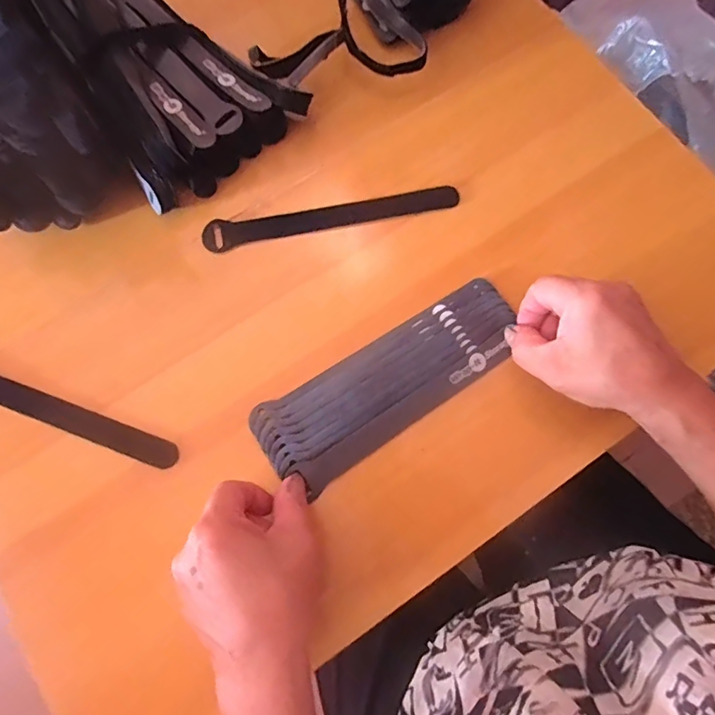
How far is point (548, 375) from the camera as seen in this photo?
0.319m

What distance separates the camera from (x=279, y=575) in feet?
0.857

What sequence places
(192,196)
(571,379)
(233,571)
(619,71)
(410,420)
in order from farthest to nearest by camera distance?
1. (619,71)
2. (192,196)
3. (410,420)
4. (571,379)
5. (233,571)

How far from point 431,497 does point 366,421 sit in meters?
0.075

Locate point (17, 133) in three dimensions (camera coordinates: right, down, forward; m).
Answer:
(-0.195, -0.128, 0.288)

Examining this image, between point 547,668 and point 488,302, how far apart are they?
22.9 centimetres

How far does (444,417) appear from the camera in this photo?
0.370 m

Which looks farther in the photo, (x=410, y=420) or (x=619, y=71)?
(x=619, y=71)

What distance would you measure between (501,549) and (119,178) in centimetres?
45.5

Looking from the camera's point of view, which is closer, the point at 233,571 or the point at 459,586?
the point at 233,571

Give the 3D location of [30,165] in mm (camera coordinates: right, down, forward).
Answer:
(-219, -128, 337)

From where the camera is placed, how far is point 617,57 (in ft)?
1.427

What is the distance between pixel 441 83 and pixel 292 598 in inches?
15.96

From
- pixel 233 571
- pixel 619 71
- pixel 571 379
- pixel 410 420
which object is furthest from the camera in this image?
pixel 619 71

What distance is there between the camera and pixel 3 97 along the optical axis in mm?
275

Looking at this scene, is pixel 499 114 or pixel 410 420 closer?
pixel 410 420

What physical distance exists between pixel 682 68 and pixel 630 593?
0.397m

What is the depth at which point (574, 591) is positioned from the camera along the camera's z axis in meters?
0.332

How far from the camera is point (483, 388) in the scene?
371mm

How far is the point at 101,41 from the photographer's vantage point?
0.366m

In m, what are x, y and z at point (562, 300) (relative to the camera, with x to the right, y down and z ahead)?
(0.129, -0.036, 0.317)

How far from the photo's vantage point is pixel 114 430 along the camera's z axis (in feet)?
1.145

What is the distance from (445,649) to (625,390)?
217 mm
